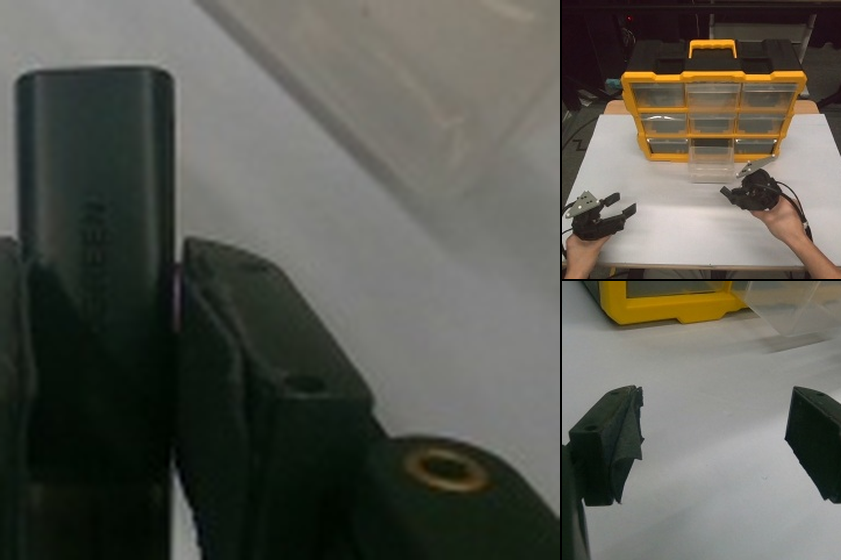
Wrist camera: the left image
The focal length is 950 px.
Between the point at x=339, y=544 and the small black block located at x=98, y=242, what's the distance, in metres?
I'd say 0.034 metres.
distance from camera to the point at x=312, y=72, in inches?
The depth is 8.2 inches.
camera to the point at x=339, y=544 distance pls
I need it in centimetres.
7.8 centimetres or so.
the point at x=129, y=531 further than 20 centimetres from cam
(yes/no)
no
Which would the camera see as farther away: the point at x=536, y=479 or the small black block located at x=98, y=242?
That's the point at x=536, y=479.
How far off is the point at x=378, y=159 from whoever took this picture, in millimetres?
Its depth is about 203 millimetres.
